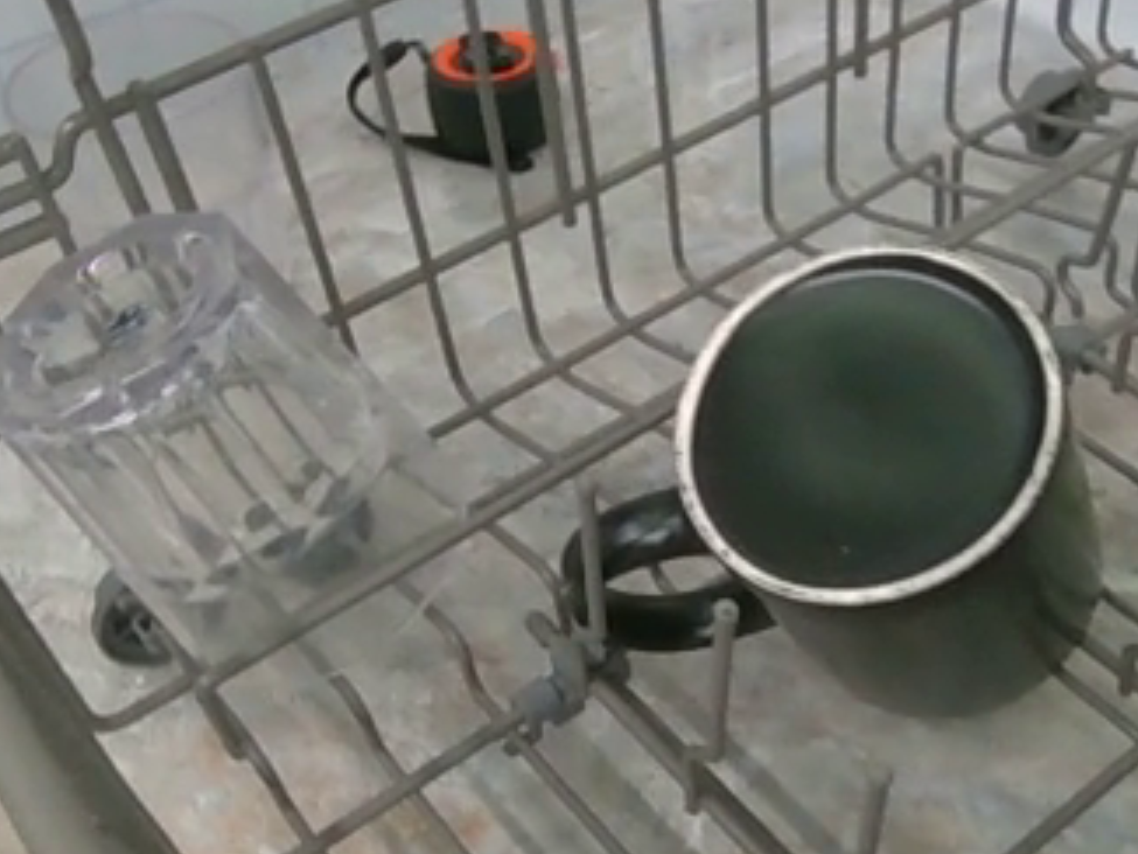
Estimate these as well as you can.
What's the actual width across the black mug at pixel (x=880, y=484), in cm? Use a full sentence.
Width-wise, the black mug at pixel (x=880, y=484) comes in at 9.4 centimetres.
